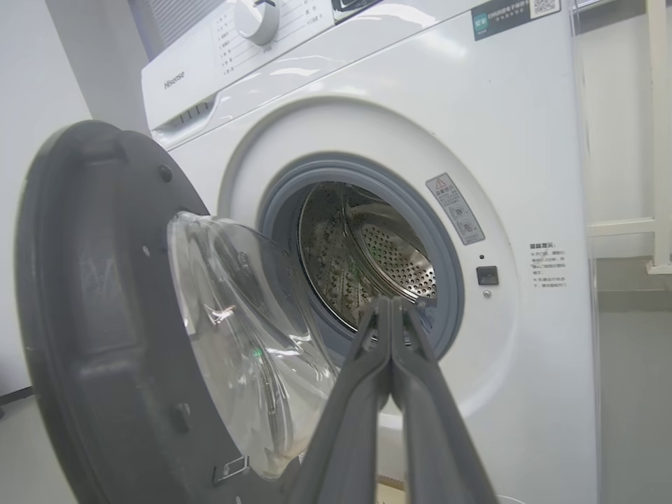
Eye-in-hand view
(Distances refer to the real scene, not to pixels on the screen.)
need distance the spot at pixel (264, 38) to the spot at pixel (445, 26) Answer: 212 mm.
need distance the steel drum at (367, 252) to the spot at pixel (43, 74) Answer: 1469 mm.
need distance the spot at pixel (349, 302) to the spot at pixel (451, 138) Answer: 502 mm.
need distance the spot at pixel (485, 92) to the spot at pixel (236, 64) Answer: 313 mm.
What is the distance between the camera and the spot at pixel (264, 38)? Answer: 393 mm.
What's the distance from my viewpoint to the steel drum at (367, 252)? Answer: 806 mm.
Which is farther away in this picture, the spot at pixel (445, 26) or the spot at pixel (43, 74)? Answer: The spot at pixel (43, 74).
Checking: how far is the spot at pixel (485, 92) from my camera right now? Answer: 280 mm.
